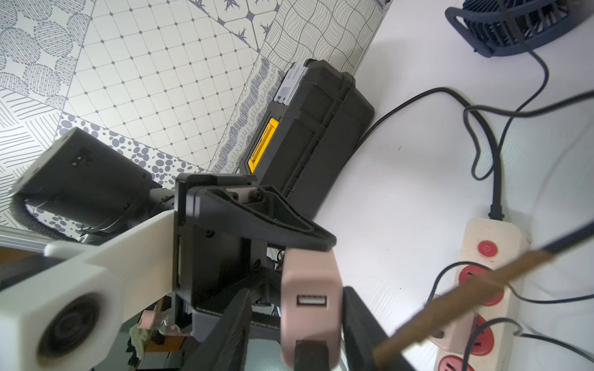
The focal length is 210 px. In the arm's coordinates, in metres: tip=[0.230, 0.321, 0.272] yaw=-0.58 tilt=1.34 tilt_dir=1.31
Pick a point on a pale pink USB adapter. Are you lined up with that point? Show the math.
Pale pink USB adapter: pixel (312, 282)
Where the gripper would land if lowered vertically: (489, 342)
Gap right in the image ≈ 0.016 m (as if seen from straight overhead; perspective puts the point's pixel left of the landing spot)
Gap up in the image ≈ 0.003 m
Image right, in the arm's axes = (cos(yaw), sin(yaw)) = (cos(-0.58), sin(-0.58)) = (0.836, -0.548)
Image up, in the arm's axes = (-sin(yaw), cos(yaw)) = (0.548, 0.836)
Move = gap right * image right + gap up * image up = 0.016 * (0.836, -0.548) + 0.003 * (0.548, 0.836) = (0.015, -0.006) m
Target = tip + move = (0.230, 0.321) + (0.015, -0.006) = (0.245, 0.315) m
Length of the move = sqrt(0.015^2 + (-0.006)^2) = 0.016 m
Lined up (within 0.02 m)? 0.016 < 0.02, so yes
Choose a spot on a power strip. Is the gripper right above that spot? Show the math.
Power strip: pixel (496, 241)
Where the gripper would land if lowered vertically: (489, 342)
Gap right in the image ≈ 0.048 m
Gap up in the image ≈ 0.078 m
Image right, in the arm's axes = (cos(yaw), sin(yaw)) = (cos(-0.58), sin(-0.58)) = (0.836, -0.548)
Image up, in the arm's axes = (-sin(yaw), cos(yaw)) = (0.548, 0.836)
Move = gap right * image right + gap up * image up = 0.048 * (0.836, -0.548) + 0.078 * (0.548, 0.836) = (0.083, 0.039) m
Target = tip + move = (0.230, 0.321) + (0.083, 0.039) = (0.313, 0.360) m
Length of the move = sqrt(0.083^2 + 0.039^2) = 0.092 m
Lined up (within 0.02 m)? 0.092 >= 0.02, so no
